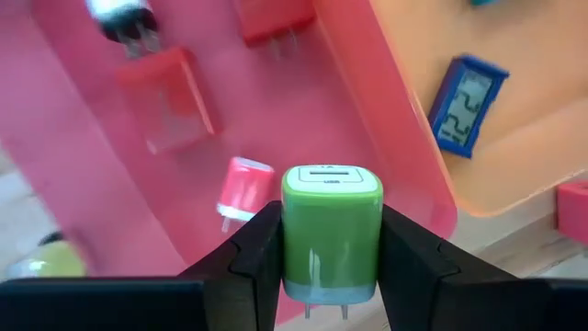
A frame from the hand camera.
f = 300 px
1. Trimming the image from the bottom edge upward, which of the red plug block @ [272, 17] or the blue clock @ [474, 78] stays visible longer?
The red plug block.
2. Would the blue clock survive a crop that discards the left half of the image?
Yes.
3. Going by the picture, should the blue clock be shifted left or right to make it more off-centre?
Right.
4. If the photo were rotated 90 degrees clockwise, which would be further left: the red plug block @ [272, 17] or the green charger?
The green charger.
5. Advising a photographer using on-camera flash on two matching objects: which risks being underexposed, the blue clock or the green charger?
The blue clock.
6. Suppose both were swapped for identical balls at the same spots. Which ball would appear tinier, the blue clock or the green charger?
The blue clock.
